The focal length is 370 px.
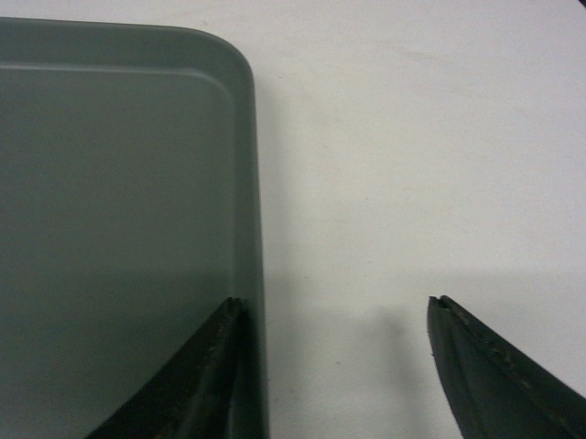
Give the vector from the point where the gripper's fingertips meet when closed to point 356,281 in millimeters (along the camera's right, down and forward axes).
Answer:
(9, -5, 18)

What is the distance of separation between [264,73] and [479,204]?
0.111 metres

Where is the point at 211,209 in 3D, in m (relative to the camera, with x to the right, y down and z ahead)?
(-0.029, -0.005, 0.122)

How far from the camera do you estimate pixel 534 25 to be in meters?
0.226

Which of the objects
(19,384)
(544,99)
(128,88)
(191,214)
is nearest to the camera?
(19,384)

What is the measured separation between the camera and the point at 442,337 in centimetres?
9.0

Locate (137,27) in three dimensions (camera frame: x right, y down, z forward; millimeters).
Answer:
(-69, -85, 155)

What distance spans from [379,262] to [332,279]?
18 mm

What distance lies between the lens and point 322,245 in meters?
0.125

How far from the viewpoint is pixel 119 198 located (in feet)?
0.398

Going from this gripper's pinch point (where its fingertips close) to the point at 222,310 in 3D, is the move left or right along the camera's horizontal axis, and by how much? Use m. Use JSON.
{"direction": "left", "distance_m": 0.027}

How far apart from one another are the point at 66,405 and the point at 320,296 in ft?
0.237

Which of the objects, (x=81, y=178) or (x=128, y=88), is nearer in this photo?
(x=81, y=178)

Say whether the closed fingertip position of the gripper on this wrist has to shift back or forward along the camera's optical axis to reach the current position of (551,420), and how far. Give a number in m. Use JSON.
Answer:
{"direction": "back", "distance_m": 0.041}

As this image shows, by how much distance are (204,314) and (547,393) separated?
0.082 metres

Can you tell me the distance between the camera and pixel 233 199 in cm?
12.4

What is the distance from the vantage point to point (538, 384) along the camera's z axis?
6.7 centimetres

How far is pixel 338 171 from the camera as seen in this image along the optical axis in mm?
146

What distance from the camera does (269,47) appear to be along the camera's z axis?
18.3cm

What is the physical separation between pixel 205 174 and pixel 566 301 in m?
0.133

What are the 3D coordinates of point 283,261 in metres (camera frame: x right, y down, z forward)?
(-0.005, 0.011, 0.119)

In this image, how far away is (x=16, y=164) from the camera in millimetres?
126

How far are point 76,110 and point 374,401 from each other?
15.0 cm

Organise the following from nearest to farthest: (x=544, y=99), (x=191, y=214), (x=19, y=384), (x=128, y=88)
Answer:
(x=19, y=384) → (x=191, y=214) → (x=128, y=88) → (x=544, y=99)

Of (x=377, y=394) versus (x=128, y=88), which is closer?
(x=377, y=394)

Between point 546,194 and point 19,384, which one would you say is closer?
point 19,384

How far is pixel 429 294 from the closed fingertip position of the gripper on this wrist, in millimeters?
38
